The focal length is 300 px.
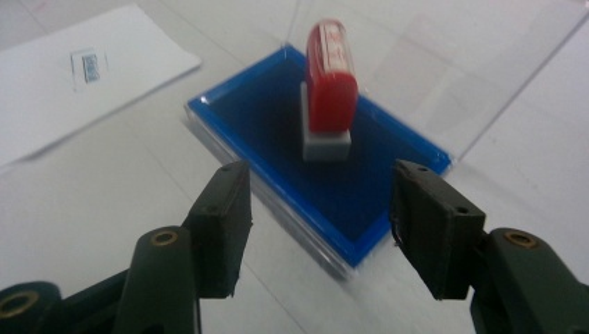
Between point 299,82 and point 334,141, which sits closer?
point 334,141

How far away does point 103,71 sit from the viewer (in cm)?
21.6

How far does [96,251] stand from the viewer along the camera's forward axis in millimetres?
149

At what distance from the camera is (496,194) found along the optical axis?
0.171 meters

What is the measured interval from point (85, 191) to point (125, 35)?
0.141 metres

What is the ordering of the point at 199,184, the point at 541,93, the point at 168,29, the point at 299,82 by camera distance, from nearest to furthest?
1. the point at 199,184
2. the point at 299,82
3. the point at 541,93
4. the point at 168,29

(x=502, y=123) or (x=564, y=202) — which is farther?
(x=502, y=123)

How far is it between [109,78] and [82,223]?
110mm

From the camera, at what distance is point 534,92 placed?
0.215 m

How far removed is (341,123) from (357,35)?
13.6 cm

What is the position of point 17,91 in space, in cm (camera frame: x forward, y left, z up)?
(20.4, 18.8, 5.1)

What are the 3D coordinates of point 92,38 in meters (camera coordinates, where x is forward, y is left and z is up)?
(0.237, 0.159, 0.101)

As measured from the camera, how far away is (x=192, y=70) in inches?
8.64

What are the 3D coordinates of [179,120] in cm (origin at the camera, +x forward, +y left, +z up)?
(19.4, 7.3, 3.0)

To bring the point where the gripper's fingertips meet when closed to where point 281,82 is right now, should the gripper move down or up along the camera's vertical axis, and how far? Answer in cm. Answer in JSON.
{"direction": "up", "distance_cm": 6.0}

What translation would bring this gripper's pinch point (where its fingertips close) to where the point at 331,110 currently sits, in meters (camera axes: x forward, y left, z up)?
(0.028, -0.008, 0.032)

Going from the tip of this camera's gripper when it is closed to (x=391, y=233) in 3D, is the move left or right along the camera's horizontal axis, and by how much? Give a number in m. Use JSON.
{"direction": "right", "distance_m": 0.041}

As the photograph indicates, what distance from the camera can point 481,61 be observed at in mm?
232

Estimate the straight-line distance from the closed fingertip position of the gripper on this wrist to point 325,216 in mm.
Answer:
38

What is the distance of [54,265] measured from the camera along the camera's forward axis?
14.4cm

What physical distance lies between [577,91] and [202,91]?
0.881ft

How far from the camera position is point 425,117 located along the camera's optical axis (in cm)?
20.0

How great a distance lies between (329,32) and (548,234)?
15.5cm

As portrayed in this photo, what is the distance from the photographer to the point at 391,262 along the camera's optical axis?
15.0 cm

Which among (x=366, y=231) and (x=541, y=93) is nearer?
(x=366, y=231)

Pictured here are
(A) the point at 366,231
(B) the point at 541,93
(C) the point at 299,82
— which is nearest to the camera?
(A) the point at 366,231

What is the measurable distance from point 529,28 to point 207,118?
28.2 centimetres
